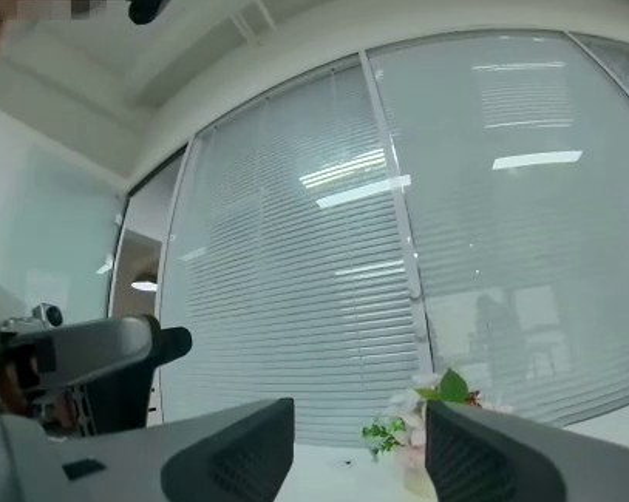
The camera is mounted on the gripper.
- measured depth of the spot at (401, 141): 697mm
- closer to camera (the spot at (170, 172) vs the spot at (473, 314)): the spot at (473, 314)
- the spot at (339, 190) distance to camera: 749mm
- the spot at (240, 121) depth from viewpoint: 1240mm
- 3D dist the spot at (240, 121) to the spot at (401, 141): 943mm
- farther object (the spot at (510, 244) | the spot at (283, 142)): the spot at (283, 142)
